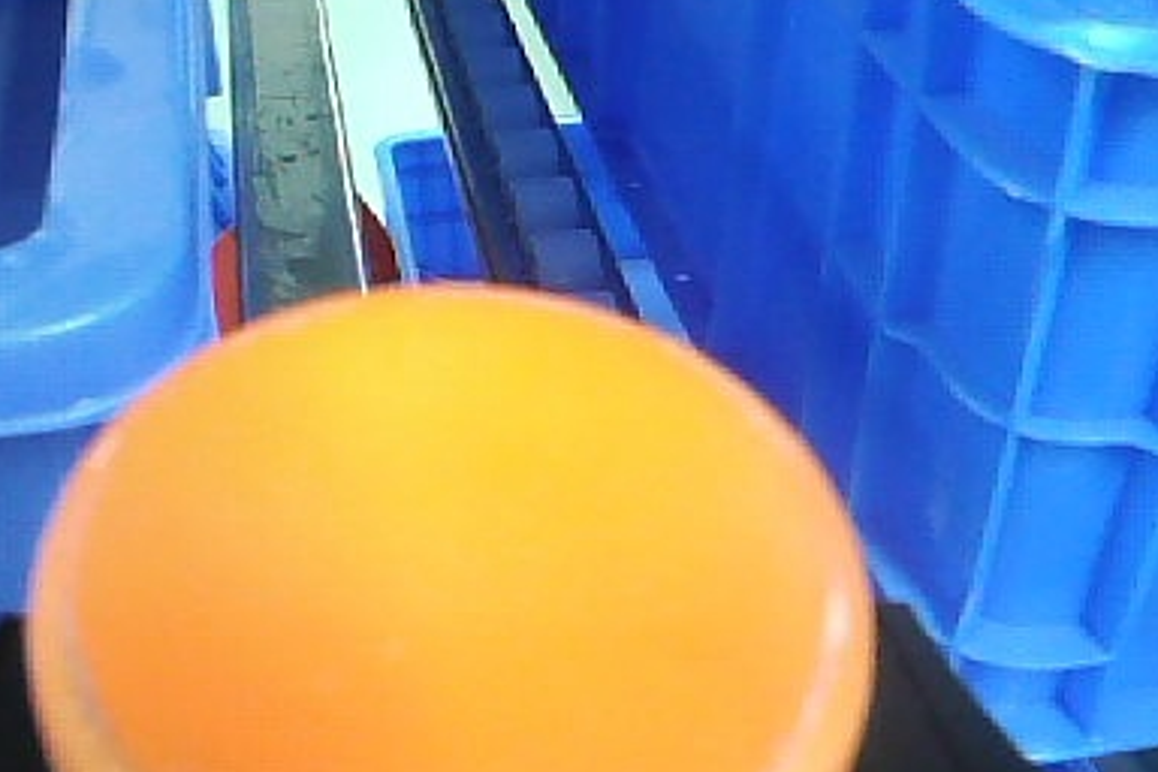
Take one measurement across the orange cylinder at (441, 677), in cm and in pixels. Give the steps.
Physical size ≈ 4.5 cm
Edges: (28, 677), (876, 677)
Size in the image = 876 - 28 = 848 px
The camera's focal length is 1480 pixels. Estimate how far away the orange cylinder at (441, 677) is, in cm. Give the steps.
Distance = focal length * physical size / size in the image = 1480 * 4.5 / 848 = 7.9 cm
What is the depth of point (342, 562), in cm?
8.0
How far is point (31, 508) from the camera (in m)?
0.17
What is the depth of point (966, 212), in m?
0.26
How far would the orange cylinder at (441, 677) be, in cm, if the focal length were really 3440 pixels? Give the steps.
Distance = focal length * physical size / size in the image = 3440 * 4.5 / 848 = 18.3 cm
